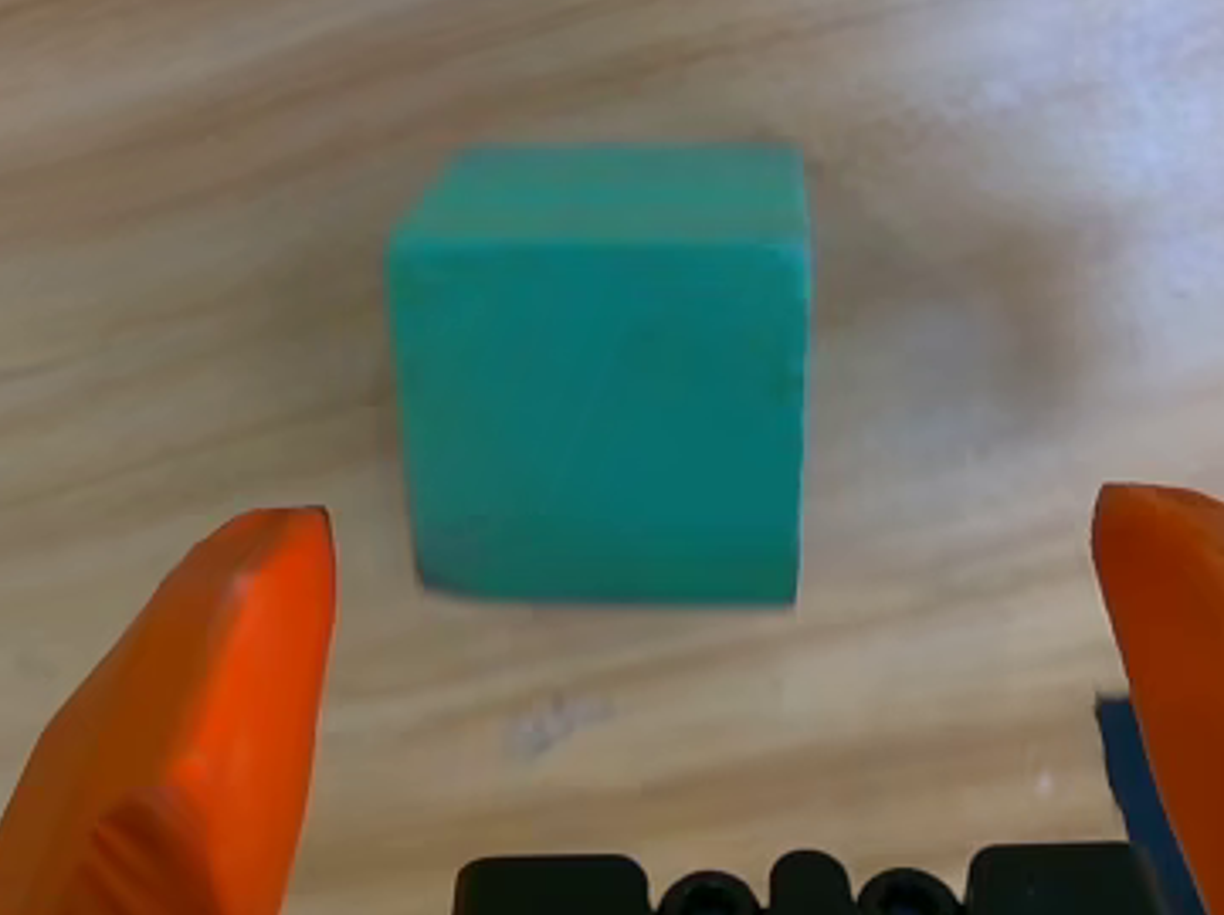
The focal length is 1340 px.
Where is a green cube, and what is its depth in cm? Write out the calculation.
Pixel: (598, 306)
Endpoints: (398, 374), (805, 374)
Apparent span = 805 - 398 = 407 px
Physical span ≈ 3.9 cm
Distance from the camera = focal length * physical span / apparent span = 1340 * 3.9 / 407 = 12.8 cm
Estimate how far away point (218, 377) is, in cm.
17.7
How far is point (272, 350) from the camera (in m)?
0.175
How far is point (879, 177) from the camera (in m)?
0.159
